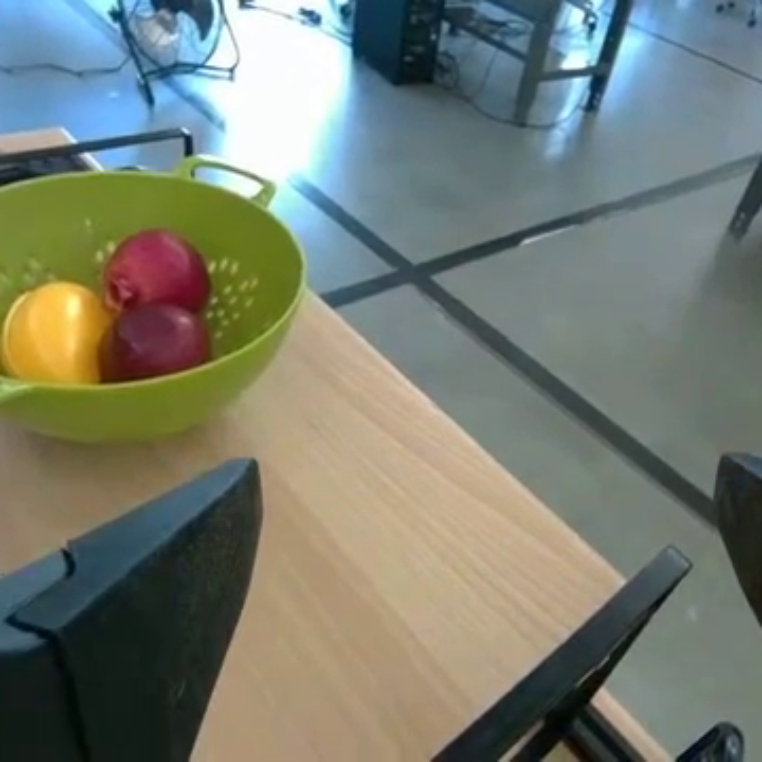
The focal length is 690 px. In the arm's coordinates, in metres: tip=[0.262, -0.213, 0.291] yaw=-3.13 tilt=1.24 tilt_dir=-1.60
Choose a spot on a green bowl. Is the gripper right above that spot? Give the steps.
Green bowl: at (149, 409)
Spot straight below the gripper: below the picture
Gap right in the picture ≈ -0.103 m
Gap up in the picture ≈ 0.106 m
Picture right, in the arm's axes = (cos(yaw), sin(yaw)) = (cos(-3.13), sin(-3.13)) = (-1.000, -0.012)
Picture up, in the arm's axes = (-sin(yaw), cos(yaw)) = (0.012, -1.000)
Move = gap right · picture right + gap up · picture up = -0.103 · (-1.000, -0.012) + 0.106 · (0.012, -1.000) = (0.104, -0.105) m
New position = tip + move = (0.262, -0.213) + (0.104, -0.105) = (0.366, -0.318) m
Distance to move = √(0.104² + (-0.105)²) = 0.148 m
Lined up (within 0.02 m)? 0.148 ≥ 0.02, so no
